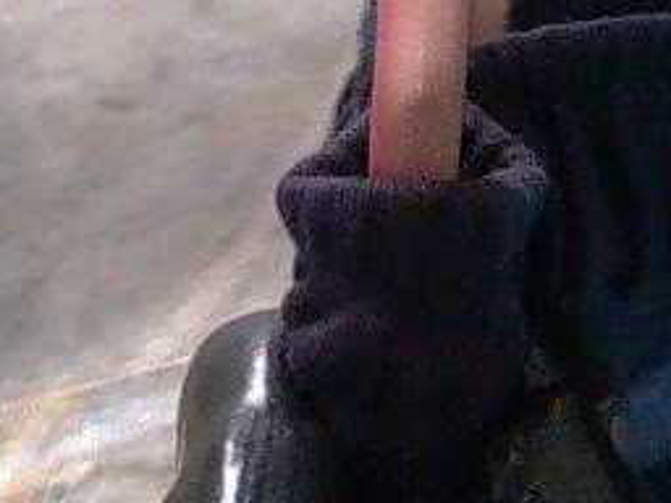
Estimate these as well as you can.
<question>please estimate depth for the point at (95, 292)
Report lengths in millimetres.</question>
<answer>About 725 mm</answer>
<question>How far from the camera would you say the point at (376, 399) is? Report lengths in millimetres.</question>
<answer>About 71 mm</answer>
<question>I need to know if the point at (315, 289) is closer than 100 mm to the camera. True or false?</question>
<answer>True</answer>
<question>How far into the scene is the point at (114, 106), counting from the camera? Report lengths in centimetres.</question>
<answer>About 74.7 cm</answer>
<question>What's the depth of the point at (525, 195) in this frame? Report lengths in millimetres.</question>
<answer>About 69 mm</answer>
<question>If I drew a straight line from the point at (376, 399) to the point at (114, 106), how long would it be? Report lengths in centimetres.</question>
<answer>About 70.4 cm</answer>
